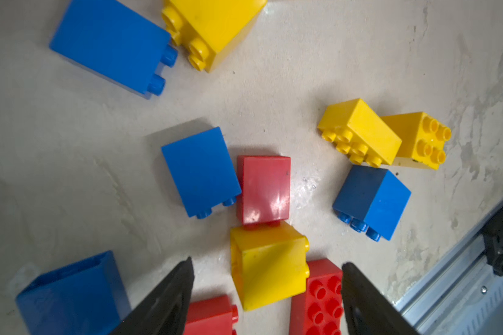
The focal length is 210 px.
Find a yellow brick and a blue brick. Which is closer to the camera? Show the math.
Yellow brick: at (270, 272), depth ≈ 11.4 cm
Blue brick: at (106, 37), depth ≈ 9.2 cm
Depths: 9.2 < 11.4
Closer to the camera: blue brick
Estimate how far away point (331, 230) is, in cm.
16.7
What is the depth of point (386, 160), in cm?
14.2
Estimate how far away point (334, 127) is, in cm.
13.8
